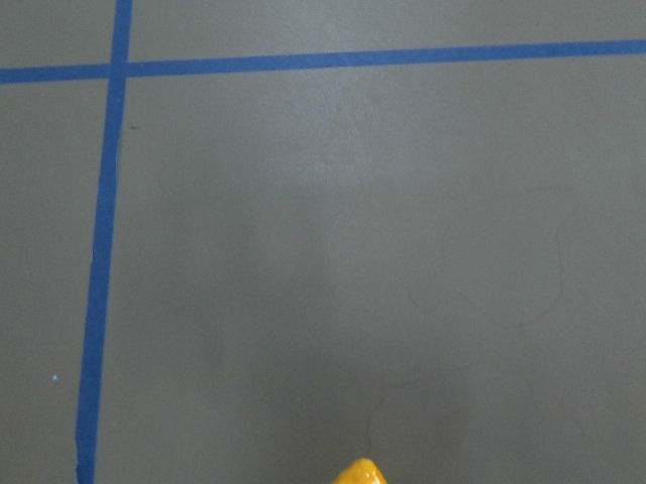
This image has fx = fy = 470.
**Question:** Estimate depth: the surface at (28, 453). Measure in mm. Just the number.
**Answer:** 215

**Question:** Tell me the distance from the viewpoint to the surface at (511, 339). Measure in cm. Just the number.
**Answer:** 23.5

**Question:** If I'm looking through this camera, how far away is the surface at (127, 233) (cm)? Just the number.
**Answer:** 24.3

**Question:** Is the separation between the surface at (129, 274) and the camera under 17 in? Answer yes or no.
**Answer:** Yes

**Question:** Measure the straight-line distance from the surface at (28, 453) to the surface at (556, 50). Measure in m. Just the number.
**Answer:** 0.357

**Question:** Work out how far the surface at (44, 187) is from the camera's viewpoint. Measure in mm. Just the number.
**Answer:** 249

